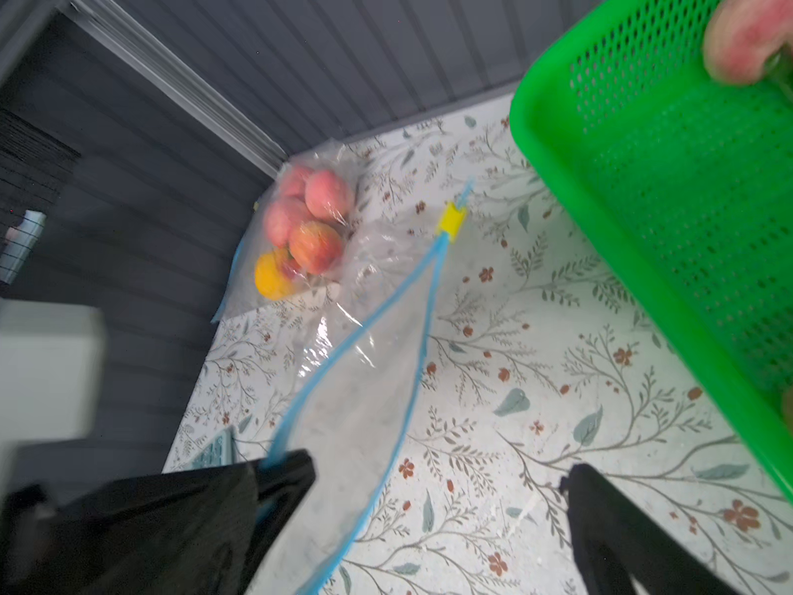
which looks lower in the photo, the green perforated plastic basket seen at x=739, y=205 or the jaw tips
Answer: the jaw tips
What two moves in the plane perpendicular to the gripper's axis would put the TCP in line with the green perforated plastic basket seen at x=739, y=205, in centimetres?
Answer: 24.6 cm to the right, then 2.9 cm up
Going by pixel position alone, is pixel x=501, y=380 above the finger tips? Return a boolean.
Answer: true
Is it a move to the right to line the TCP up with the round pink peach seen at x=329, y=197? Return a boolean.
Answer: false
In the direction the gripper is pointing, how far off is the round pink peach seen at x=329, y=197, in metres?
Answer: 0.411 m
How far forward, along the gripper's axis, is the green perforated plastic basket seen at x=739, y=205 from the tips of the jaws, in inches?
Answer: 7.7 in
